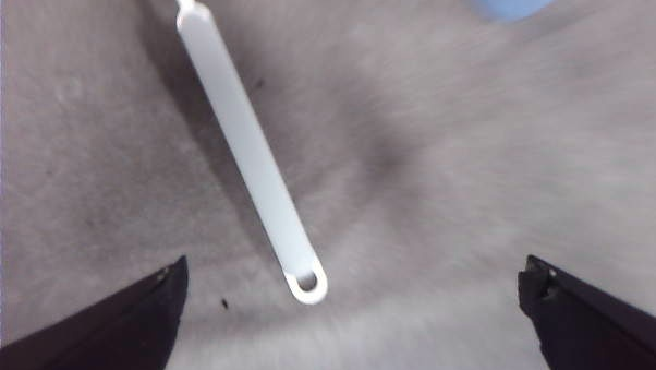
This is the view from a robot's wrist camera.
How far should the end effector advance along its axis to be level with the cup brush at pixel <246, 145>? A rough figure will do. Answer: Close to 13 cm.
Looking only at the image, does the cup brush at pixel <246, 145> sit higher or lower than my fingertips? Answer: The cup brush at pixel <246, 145> is higher in the image.
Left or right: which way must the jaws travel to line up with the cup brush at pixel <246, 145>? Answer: Left, I think.
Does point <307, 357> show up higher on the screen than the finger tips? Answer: No.
